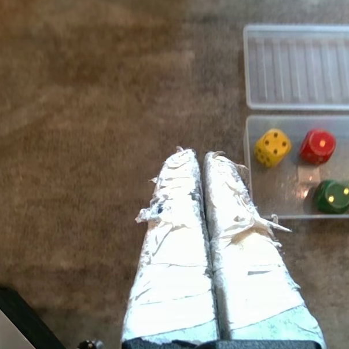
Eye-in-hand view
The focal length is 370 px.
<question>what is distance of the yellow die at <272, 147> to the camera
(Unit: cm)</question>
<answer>66.0 cm</answer>
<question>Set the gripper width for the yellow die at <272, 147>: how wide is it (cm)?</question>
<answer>6.8 cm</answer>
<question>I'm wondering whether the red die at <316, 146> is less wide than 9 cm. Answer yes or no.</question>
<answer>Yes</answer>
